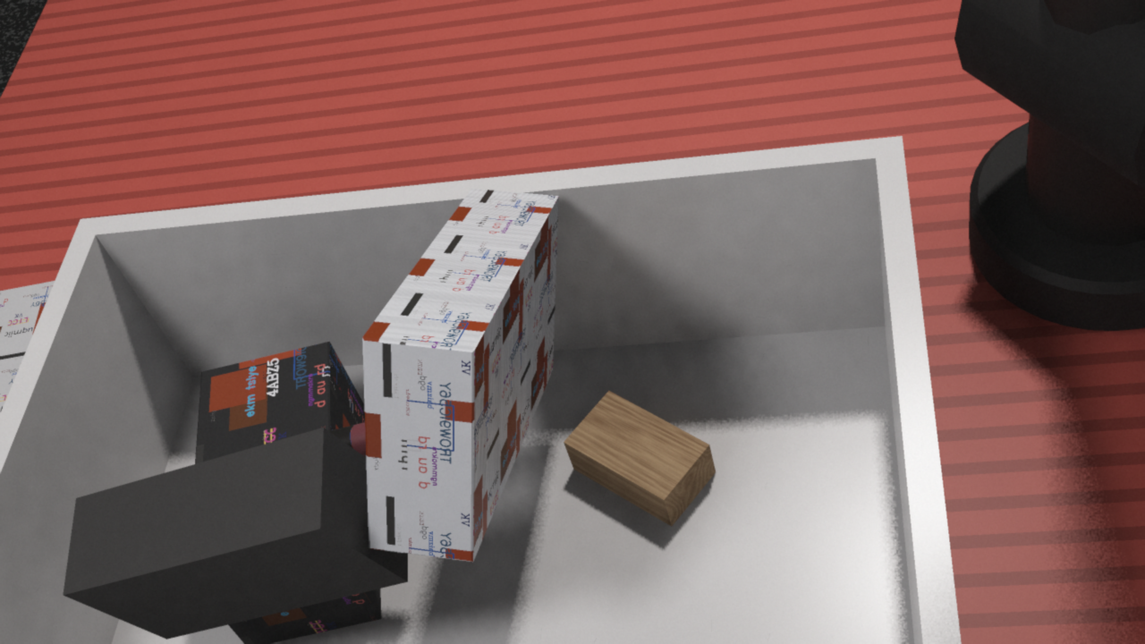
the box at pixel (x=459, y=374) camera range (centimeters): 47.8
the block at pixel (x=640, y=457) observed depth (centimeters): 63.3
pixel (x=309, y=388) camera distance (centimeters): 64.0
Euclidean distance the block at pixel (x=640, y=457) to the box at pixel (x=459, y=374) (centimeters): 17.6
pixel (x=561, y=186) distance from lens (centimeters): 62.3
